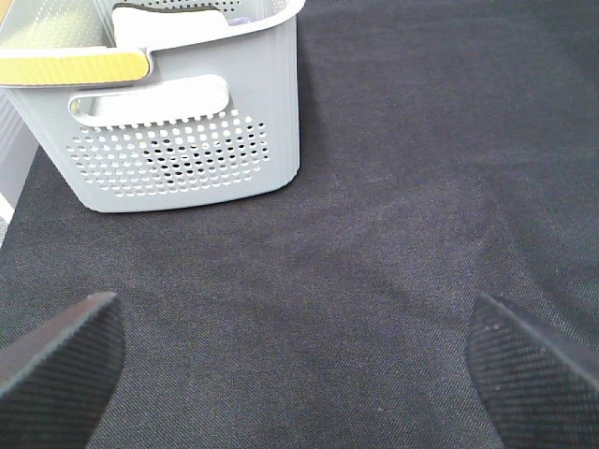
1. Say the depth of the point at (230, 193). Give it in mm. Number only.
454
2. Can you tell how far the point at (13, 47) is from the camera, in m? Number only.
0.384
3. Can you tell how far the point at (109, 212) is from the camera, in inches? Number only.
18.4
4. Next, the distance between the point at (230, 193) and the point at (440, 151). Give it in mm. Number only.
227
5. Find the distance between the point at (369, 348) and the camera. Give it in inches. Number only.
14.3
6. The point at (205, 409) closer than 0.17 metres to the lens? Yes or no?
No
